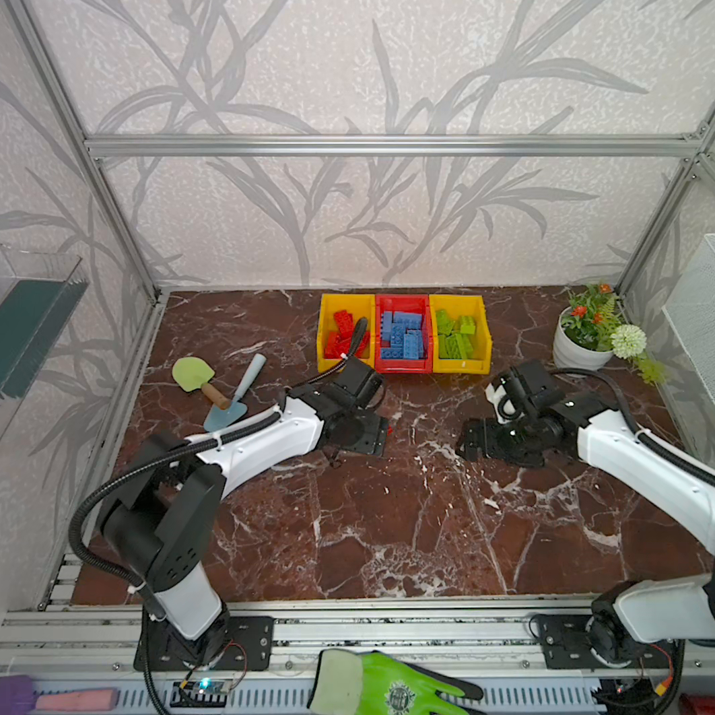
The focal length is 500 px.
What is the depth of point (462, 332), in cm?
110.4
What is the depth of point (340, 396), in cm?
71.2
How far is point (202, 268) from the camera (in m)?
1.222
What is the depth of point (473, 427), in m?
0.782
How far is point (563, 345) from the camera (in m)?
1.002
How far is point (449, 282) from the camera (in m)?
1.271
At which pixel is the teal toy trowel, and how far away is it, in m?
(256, 363), 1.060 m
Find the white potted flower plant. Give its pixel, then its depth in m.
(592, 330), 0.963 m
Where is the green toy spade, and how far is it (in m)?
(190, 373), 1.074 m
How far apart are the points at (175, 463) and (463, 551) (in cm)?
54.3
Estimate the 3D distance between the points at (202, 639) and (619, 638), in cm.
54.6
